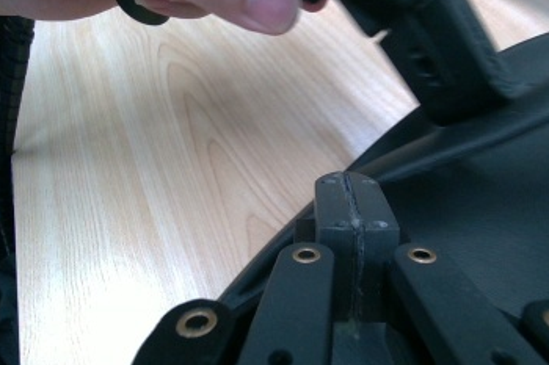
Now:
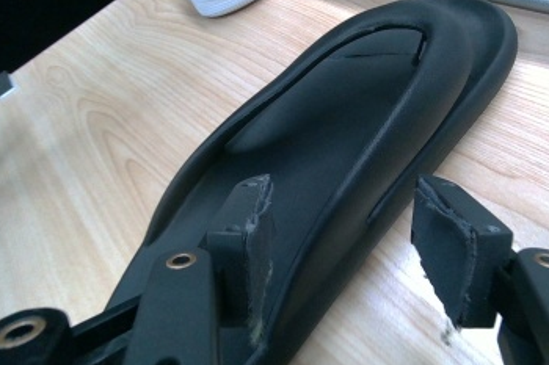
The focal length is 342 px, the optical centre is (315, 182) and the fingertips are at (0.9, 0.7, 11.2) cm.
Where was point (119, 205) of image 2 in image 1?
[195, 199]
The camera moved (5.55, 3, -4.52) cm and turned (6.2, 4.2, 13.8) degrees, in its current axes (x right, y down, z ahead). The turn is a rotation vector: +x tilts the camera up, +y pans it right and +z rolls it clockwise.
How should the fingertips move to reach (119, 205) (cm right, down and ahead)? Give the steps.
In image 1: (195, 199)
Lens distortion: small
Corrected for the turn = (195, 199) rotated by (-6.2, -4.2, -13.8) degrees = (177, 270)
Shift in y = 270 - 205 = 65 px
Pixels from centre = 270 - 182 = 88 px
Depth = (focal length * move down - pixels from centre * move ahead) / shift = (342 * 3 - 88 * (-4.52)) / 65 = (1026 - (-397.76)) / 65 = 1423.76 / 65 = 21.9 cm
Right of the camera = (x - centre x) * depth / focal length = (119 - 315) * 21.9 / 342 = -12.6 cm
Down from the camera = (y - centre y) * depth / focal length = (205 - 182) * 21.9 / 342 = 1.5 cm
From the fingertips = (right, down, depth) - fingertips = (-12.6, 1.5, 21.9) - (0.9, 0.7, 11.2) = (-13.5, 0.8, 10.7) cm
Between the fingers? no
